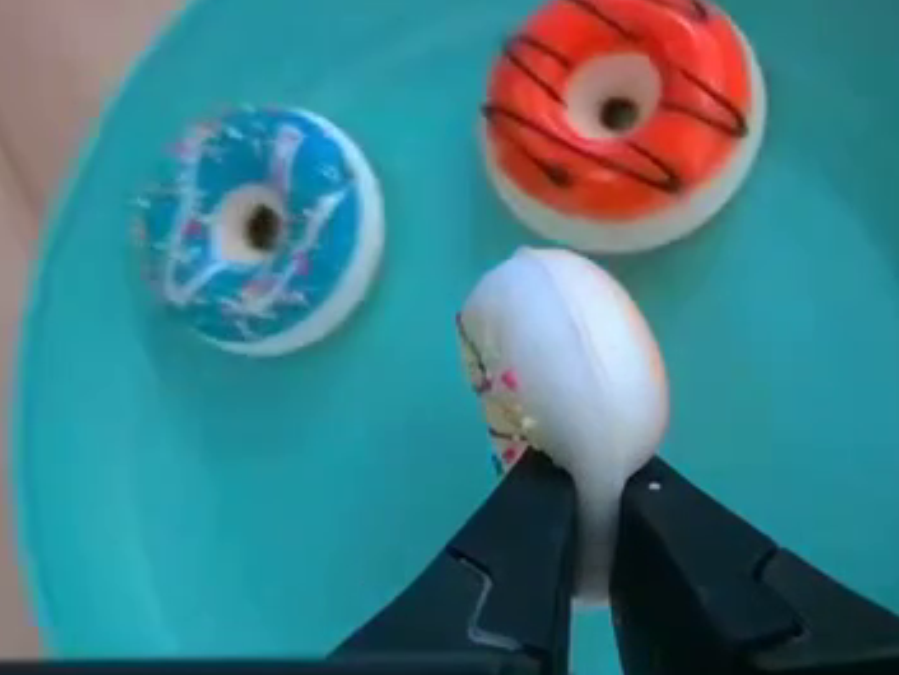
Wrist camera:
With +z pointing forward from the camera, does the blue donut at (263, 215) have the lesser z coordinate compared with the small white sprinkled donut at (559, 347)?
Options: yes | no
no
When adding a border on one side to centre the orange donut at (625, 85), which side gets the border, right or left?
Options: right | left
right
Which horizontal direction in the camera image points from the small white sprinkled donut at (559, 347) toward the blue donut at (263, 215): right or left?
Options: right | left
left
If the robot shifts sideways to the camera's right, does it go away from or toward the blue donut at (263, 215)?
Options: toward | away from
away from
If a lamp at the camera lit two equally pale objects, which would get less light, the orange donut at (625, 85) or the small white sprinkled donut at (559, 347)?
Options: the small white sprinkled donut | the orange donut
the orange donut
